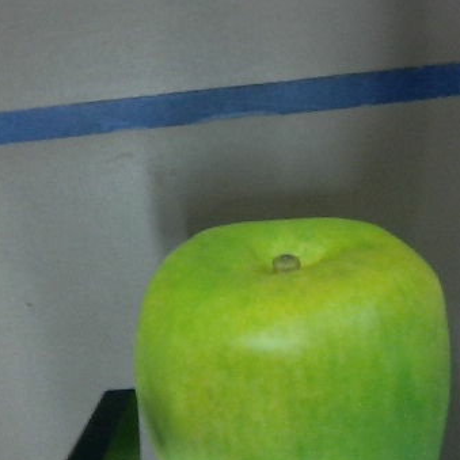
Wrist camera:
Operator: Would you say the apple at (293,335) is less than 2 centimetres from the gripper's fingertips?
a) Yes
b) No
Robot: b
